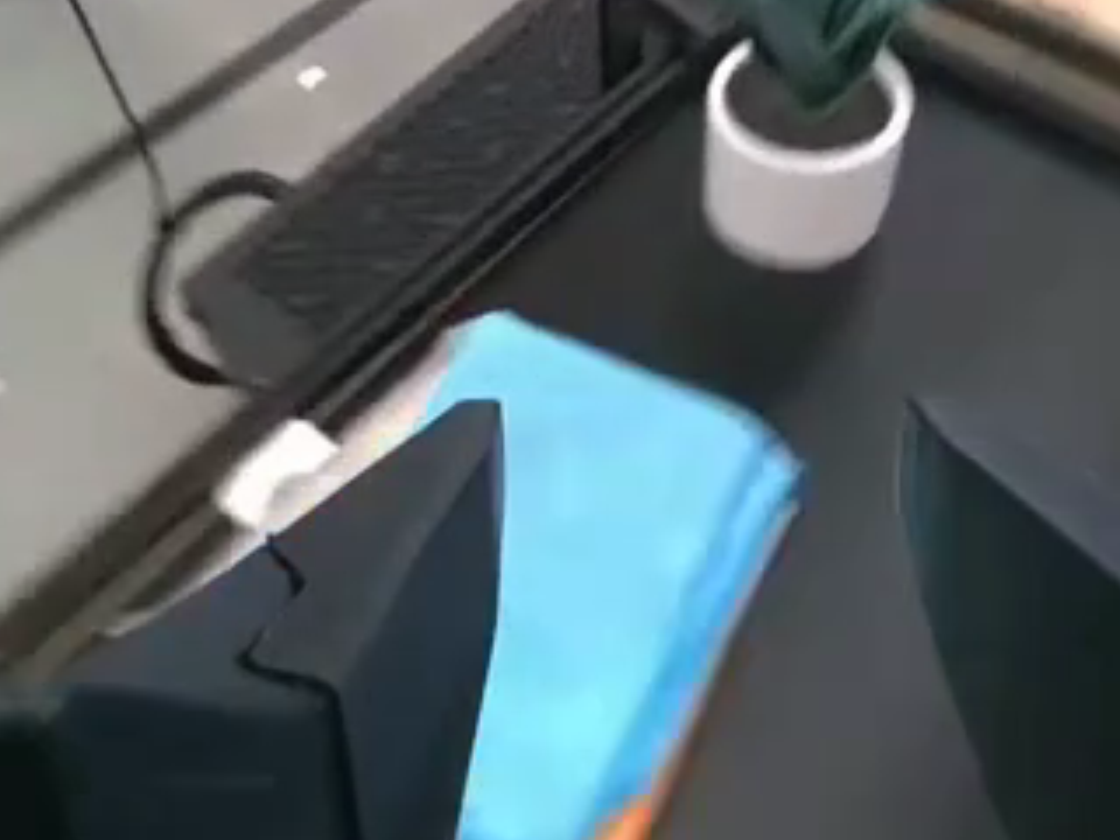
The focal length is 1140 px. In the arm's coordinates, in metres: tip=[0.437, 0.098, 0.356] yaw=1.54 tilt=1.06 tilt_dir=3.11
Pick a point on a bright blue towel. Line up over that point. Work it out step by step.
Bright blue towel: pixel (645, 470)
Spot straight below the gripper: below the picture
Gap right in the picture ≈ 0.005 m
Gap up in the picture ≈ 0.181 m
Picture right, in the arm's axes = (cos(yaw), sin(yaw)) = (cos(1.54), sin(1.54)) = (0.031, 1.000)
Picture up, in the arm's axes = (-sin(yaw), cos(yaw)) = (-1.000, 0.031)
Move = gap right · picture right + gap up · picture up = 0.005 · (0.031, 1.000) + 0.181 · (-1.000, 0.031) = (-0.181, 0.011) m
New position = tip + move = (0.437, 0.098) + (-0.181, 0.011) = (0.256, 0.109) m
Distance to move = √((-0.181)² + 0.011²) = 0.181 m
Lined up already (within 0.02 m)? 0.181 ≥ 0.02, so no
